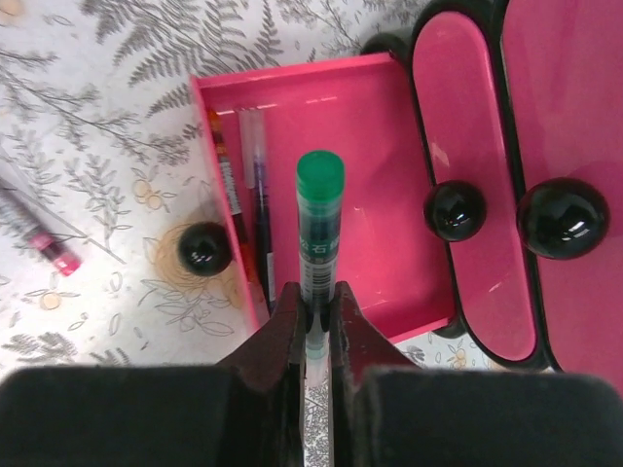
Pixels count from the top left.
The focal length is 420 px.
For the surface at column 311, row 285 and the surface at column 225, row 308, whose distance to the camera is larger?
the surface at column 225, row 308
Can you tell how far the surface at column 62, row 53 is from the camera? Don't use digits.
nine inches
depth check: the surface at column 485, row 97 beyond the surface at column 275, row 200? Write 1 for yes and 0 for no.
0
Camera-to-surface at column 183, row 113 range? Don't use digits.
ten inches
